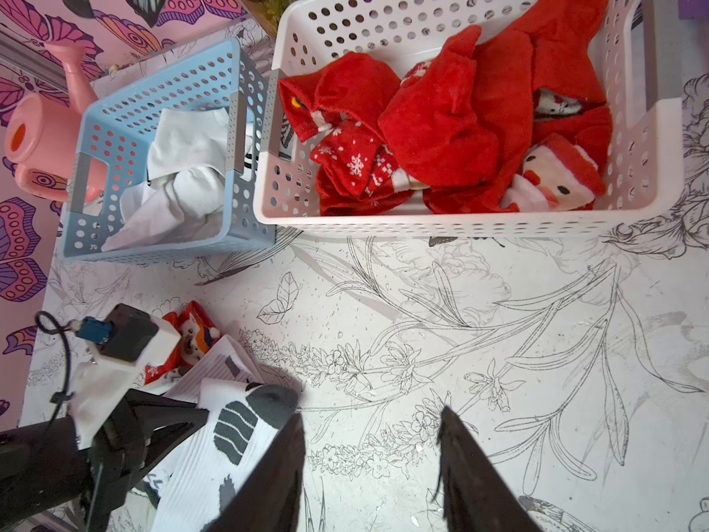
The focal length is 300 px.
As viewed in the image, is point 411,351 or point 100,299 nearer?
point 411,351

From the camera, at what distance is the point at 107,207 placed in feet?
1.482

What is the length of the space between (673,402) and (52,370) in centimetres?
80.9

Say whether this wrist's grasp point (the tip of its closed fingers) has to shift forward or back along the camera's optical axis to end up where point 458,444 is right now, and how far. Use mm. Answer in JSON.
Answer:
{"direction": "back", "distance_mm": 18}

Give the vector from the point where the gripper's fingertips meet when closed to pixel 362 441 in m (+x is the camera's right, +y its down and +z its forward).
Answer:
(0.002, 0.108, 0.194)

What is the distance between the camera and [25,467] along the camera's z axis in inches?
8.50

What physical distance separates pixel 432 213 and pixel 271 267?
0.198 meters

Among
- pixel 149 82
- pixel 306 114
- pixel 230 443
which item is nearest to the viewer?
pixel 306 114

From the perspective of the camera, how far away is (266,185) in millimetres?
275

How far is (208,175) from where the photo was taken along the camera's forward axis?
0.376 m

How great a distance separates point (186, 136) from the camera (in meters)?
0.355

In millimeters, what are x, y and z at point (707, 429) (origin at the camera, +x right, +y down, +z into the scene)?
(236, 102, 189)

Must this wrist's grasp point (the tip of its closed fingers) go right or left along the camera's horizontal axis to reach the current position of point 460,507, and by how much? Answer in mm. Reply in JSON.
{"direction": "right", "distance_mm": 22}

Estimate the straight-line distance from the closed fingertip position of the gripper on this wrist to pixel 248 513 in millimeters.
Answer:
43

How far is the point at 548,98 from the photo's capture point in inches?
9.13

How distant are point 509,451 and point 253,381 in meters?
0.256

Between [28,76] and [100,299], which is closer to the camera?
[100,299]

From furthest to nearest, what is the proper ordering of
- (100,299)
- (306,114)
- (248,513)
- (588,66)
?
(100,299)
(306,114)
(588,66)
(248,513)

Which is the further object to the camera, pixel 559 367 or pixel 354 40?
pixel 354 40

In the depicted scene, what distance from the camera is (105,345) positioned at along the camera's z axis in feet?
0.761

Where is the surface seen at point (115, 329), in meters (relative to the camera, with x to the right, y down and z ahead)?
(-0.178, 0.044, 0.235)

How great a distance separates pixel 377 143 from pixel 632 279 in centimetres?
22.4

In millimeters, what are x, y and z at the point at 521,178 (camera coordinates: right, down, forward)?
(119, -58, 205)

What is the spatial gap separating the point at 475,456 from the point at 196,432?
1.144 ft

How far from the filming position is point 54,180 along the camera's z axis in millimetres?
481

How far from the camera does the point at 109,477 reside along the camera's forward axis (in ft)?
0.752

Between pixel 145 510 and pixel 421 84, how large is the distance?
55.3 centimetres
